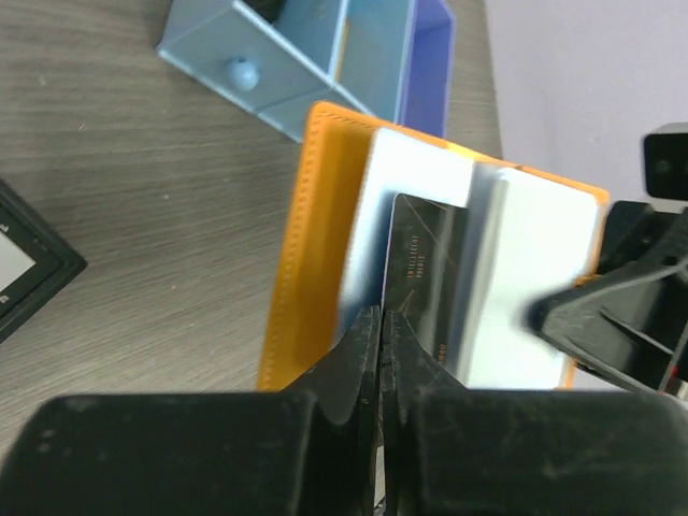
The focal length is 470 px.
Measured from the camera, the spot at pixel (263, 301) is thirty-four centimetres away.
Measured from the camera, the spot at pixel (635, 213) is twenty-five centimetres away.
Measured from the camera, the spot at pixel (669, 108) is fifty-nine centimetres away.
Measured from the camera, the spot at pixel (68, 380) is twenty-four centimetres away.
Measured from the camera, the spot at pixel (129, 122) is twenty-seven centimetres away.
Measured from the camera, the spot at pixel (259, 167) is thirty-four centimetres away.
